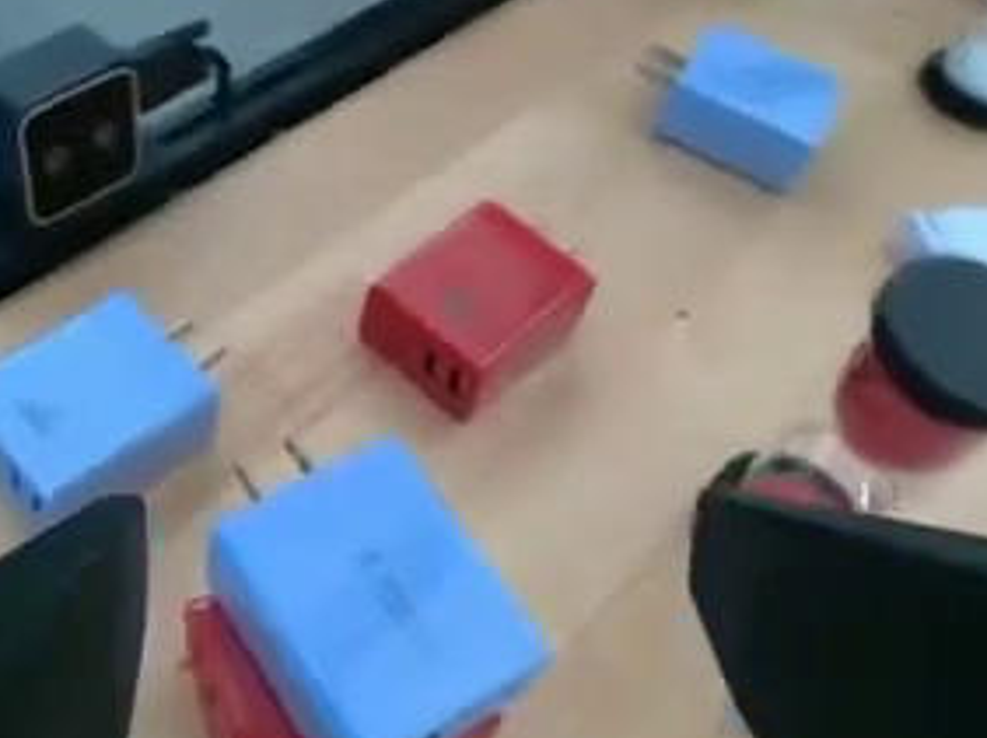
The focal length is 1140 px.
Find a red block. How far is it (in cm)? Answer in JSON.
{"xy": [477, 302], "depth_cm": 33.5}
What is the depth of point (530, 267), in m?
0.344
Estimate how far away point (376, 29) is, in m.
0.446
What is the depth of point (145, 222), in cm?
37.6
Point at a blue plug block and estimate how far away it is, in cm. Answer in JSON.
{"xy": [89, 414], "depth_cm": 29.4}
